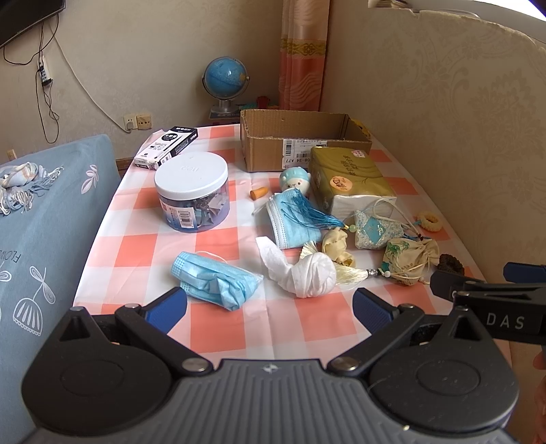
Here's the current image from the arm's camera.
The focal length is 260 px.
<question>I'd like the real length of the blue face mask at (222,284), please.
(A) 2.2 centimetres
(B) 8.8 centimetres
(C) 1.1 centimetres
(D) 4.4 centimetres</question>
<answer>(B) 8.8 centimetres</answer>
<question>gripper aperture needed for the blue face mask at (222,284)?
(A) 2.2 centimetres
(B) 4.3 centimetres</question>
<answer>(B) 4.3 centimetres</answer>
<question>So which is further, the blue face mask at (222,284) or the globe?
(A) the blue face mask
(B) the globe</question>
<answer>(B) the globe</answer>
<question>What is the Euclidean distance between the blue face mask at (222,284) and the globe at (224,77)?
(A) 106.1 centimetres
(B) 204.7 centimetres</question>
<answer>(A) 106.1 centimetres</answer>
